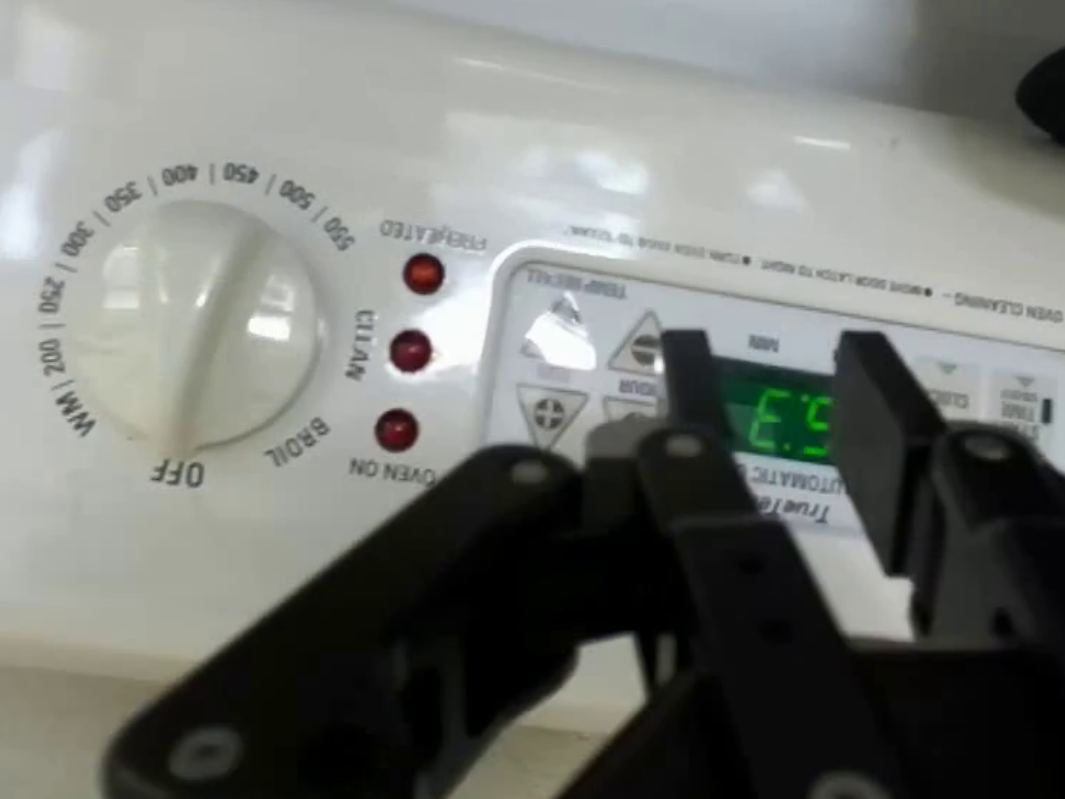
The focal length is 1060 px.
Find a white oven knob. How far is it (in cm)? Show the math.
Location: (192, 343)
Edge pixels: (123, 425), (275, 233)
Apparent size = √((275 - 123)² + (425 - 233)²) = 245 px
True size ≈ 5.0 cm
Depth = focal length · true size / apparent size = 1060 · 5.0 / 245 = 21.6 cm
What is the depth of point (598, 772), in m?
0.08
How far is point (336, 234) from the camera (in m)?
0.24
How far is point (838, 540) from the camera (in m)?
0.25
